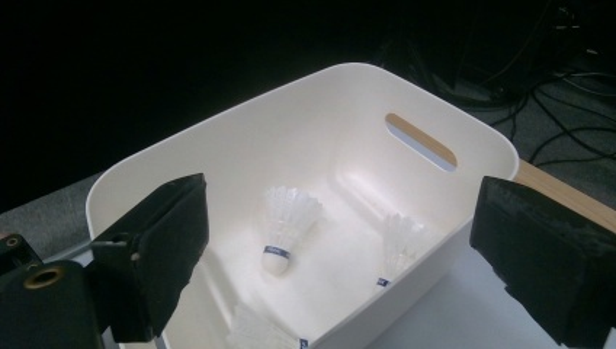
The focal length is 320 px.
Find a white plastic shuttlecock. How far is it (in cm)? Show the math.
Location: (291, 207)
Endpoints: (265, 248), (301, 190)
Size in the image = √((301 - 265)² + (248 - 190)²) = 68 px
Actual size ≈ 7.8 cm
Depth = focal length · actual size / size in the image = 320 · 7.8 / 68 = 36.7 cm
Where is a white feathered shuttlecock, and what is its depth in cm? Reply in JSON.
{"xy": [404, 233], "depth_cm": 31.6}
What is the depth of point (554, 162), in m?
1.216
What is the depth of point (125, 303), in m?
0.062
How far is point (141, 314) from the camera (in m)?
0.063
